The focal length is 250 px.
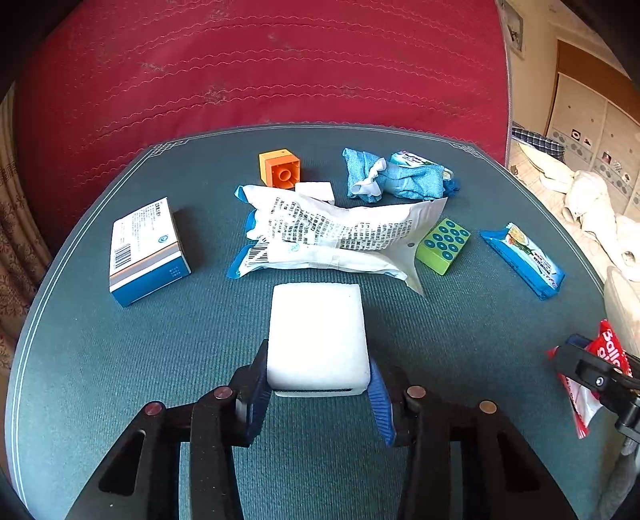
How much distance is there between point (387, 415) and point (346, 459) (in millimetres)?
48

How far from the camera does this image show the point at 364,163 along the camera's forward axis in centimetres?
21.5

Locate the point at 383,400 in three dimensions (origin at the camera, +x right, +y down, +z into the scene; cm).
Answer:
(2.2, 4.2, 8.0)

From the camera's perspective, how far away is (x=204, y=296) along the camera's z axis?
15.5 cm

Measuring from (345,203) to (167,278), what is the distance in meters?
0.172

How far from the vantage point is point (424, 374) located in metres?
0.129

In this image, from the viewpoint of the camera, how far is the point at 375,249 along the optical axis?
156 millimetres

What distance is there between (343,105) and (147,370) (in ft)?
2.037

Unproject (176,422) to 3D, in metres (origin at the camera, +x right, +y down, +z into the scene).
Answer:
(-0.050, 0.048, 0.064)

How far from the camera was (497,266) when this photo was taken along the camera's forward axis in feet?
0.629

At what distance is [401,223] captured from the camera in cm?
13.3

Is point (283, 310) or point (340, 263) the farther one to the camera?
point (340, 263)

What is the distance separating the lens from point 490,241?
0.662 feet

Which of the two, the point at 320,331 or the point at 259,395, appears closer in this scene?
the point at 259,395

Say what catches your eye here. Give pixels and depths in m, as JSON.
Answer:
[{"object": "white-and-blue cardboard box", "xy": [146, 250], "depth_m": 0.151}, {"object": "bunched blue cloth", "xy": [394, 180], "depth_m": 0.224}, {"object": "orange toy cube", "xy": [280, 168], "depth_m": 0.227}, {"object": "teal woven table mat", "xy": [460, 320], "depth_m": 0.154}, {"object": "white rectangular foam block", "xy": [318, 334], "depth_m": 0.106}, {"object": "crumpled white printed plastic bag", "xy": [332, 236], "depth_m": 0.144}]

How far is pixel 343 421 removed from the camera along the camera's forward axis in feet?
0.366

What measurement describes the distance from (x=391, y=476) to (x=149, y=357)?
0.503 feet

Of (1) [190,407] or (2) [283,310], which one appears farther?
(2) [283,310]
